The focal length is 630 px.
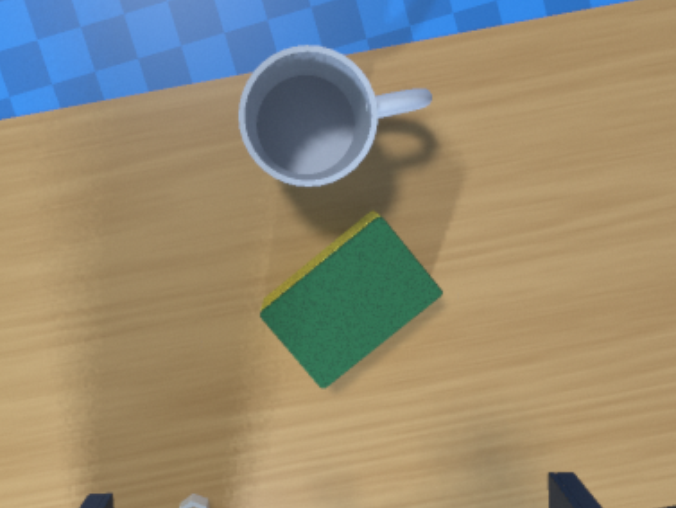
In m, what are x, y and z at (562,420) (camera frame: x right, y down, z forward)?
(0.155, 0.115, 0.449)

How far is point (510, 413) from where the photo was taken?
44.5 cm

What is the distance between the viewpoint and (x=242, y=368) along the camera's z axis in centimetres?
42.8

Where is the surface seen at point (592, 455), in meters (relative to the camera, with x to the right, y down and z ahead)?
(0.177, 0.140, 0.454)

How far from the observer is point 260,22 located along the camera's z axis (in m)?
0.39

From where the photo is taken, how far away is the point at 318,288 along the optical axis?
0.38 m

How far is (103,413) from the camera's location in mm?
427

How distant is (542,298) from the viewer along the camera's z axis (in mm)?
434

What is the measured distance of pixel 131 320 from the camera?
0.42 m

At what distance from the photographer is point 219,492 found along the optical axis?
0.44 m

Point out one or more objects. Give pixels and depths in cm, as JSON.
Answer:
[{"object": "mug", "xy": [314, 115], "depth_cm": 40.0}, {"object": "sponge", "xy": [348, 300], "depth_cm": 38.3}]
